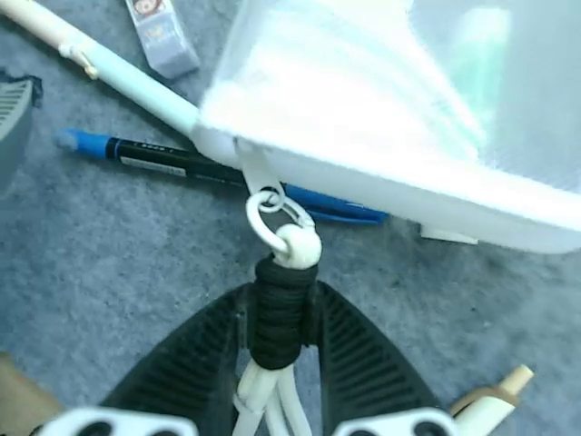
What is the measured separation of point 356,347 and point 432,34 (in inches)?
5.01

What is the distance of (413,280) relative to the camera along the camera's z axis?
161 millimetres

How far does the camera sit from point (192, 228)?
0.575 ft

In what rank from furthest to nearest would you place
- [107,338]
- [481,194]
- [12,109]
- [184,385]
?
1. [107,338]
2. [12,109]
3. [481,194]
4. [184,385]

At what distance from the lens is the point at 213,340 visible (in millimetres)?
101

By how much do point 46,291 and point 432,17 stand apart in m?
0.199

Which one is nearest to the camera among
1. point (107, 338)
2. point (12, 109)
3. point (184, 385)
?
point (184, 385)

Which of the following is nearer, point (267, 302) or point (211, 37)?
point (267, 302)

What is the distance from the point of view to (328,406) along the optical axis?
0.082 metres

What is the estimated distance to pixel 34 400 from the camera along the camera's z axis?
7.11 inches

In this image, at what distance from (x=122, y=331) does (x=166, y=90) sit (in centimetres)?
10.4

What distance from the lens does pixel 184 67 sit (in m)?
0.176

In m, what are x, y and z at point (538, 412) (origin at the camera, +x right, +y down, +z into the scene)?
(0.088, 0.072, 0.151)

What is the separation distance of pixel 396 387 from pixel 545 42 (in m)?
0.148

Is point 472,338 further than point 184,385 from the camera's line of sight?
Yes

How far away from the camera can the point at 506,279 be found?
0.156 m

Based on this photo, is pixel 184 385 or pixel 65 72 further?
pixel 65 72

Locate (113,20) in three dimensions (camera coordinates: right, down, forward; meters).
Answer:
(-0.086, -0.090, 0.187)

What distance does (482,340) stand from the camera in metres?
0.155

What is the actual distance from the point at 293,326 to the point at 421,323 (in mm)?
62

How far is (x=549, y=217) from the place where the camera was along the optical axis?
10.8 centimetres

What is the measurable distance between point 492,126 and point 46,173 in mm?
191

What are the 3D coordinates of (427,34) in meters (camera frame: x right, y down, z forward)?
(0.050, -0.073, 0.163)
